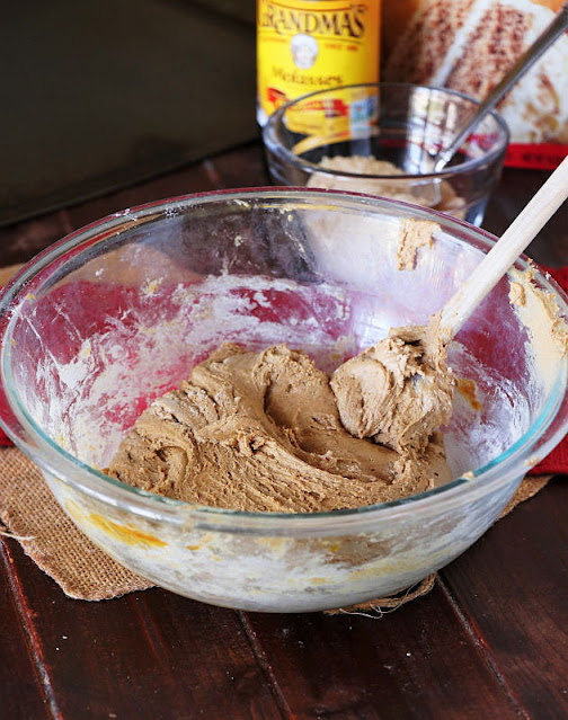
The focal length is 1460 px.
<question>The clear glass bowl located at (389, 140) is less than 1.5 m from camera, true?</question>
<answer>yes</answer>
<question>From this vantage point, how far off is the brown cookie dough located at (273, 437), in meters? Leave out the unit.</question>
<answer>0.602</answer>
